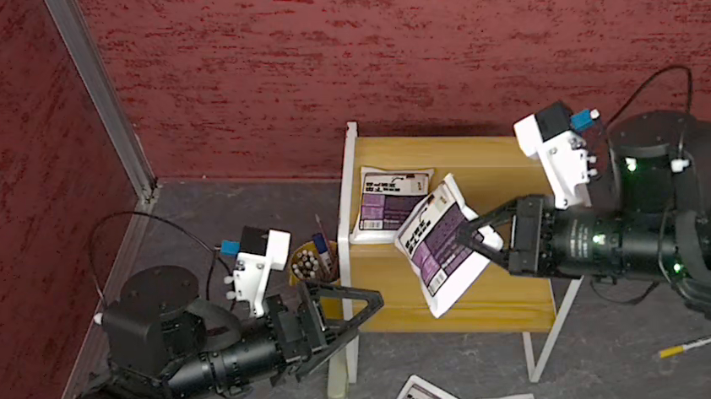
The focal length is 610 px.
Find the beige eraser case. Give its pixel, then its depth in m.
(338, 368), 0.928 m
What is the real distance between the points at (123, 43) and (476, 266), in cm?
80.6
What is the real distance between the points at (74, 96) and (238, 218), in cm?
34.7
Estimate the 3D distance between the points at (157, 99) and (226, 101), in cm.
12.7
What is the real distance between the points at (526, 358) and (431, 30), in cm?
55.9
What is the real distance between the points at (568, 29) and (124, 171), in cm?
87.6
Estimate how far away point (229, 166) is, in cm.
124.7
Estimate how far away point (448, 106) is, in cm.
113.3
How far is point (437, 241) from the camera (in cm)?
58.3
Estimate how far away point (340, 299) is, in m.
0.543
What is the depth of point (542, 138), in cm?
51.5
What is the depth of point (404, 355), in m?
0.993
